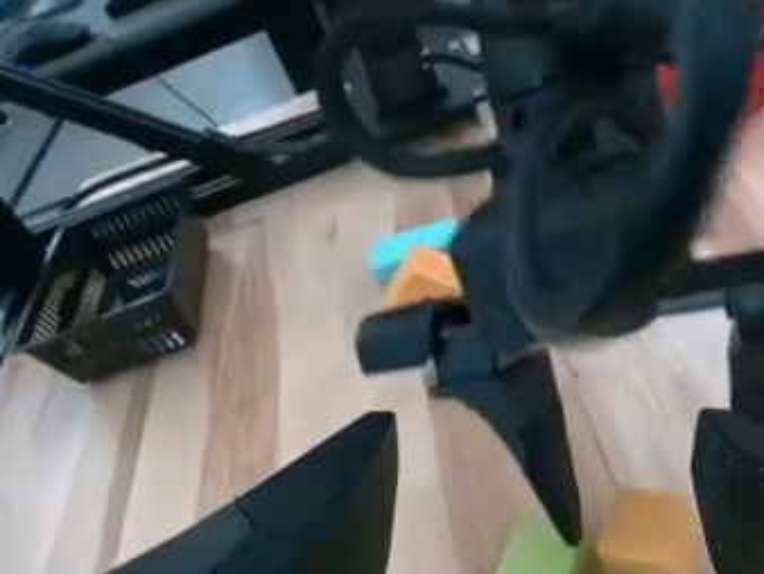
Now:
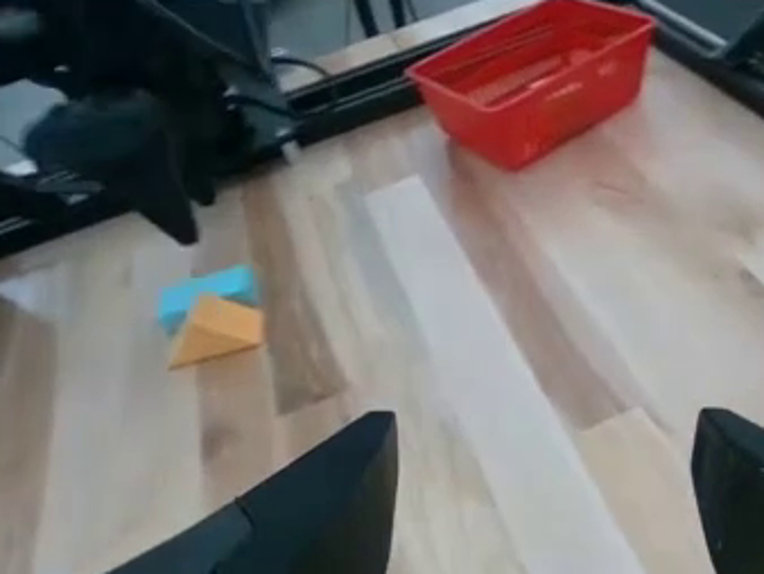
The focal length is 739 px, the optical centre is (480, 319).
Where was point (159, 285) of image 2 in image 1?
[366, 239]
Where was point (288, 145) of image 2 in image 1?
[481, 105]
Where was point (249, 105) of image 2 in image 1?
[443, 62]
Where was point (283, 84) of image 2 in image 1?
[471, 46]
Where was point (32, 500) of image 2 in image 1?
[268, 435]
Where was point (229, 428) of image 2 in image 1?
hidden
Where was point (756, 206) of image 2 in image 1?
out of view
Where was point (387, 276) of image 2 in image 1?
hidden
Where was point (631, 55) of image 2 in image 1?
out of view
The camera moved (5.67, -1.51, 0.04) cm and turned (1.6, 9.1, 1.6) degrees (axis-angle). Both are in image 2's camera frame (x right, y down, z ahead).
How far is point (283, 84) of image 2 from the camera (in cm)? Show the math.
Match in image 1: (471, 46)
Lens distortion: small
Without the rotation = (471, 46) rotated by (-1.6, -9.1, -1.6) degrees = (346, 67)
Shift in x = 346 - 283 = 63 px
Pixels from centre = 346 - 480 = -134 px
Depth = (focal length * move right - pixels from centre * move ahead) / shift = (739 * 5.67 - (-134) * 0.04) / 63 = (4190.13 - (-5.36)) / 63 = 4195.49 / 63 = 66.6 cm
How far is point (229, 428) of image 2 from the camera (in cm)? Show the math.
Match in image 1: hidden, so can't triangulate
Depth by eye: about 39.6 cm
